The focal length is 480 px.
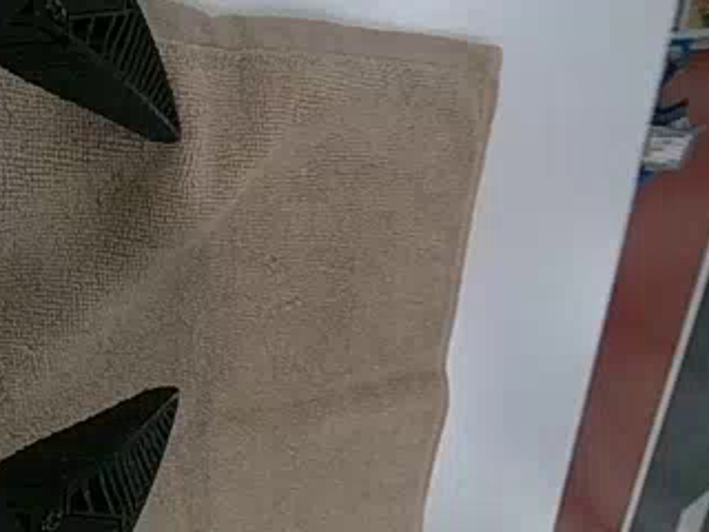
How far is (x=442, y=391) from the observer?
0.325 m

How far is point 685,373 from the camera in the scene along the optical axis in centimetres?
275.5

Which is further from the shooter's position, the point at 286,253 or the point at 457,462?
the point at 457,462

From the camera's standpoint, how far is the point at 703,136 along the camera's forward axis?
2.077 metres

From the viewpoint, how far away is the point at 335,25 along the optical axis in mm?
215

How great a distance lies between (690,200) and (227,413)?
2.574 meters

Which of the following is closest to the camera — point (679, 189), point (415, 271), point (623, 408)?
point (415, 271)

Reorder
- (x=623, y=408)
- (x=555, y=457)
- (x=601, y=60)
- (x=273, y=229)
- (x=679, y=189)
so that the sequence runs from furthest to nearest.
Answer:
(x=623, y=408) → (x=679, y=189) → (x=555, y=457) → (x=601, y=60) → (x=273, y=229)

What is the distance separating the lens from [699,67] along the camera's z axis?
1887 millimetres

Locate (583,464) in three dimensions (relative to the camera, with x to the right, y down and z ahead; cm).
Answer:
(116.9, 101.2, 239.4)

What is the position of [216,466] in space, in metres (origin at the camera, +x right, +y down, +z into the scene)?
(-0.071, 0.104, 0.250)

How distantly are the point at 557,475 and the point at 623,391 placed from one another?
7.506 ft

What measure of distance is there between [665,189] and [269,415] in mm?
2300

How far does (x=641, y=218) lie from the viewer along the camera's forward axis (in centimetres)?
199.1

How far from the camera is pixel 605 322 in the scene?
2089mm

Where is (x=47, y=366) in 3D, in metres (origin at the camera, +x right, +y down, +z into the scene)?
(-0.120, 0.039, 0.190)

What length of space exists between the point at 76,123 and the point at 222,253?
0.252 feet

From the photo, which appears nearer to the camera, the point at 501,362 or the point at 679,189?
the point at 501,362

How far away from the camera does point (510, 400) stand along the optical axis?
15.00 inches

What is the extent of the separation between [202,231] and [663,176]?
2281 millimetres

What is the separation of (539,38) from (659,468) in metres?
3.567

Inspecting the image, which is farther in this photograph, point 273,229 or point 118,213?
point 273,229

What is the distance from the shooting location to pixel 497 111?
280 mm
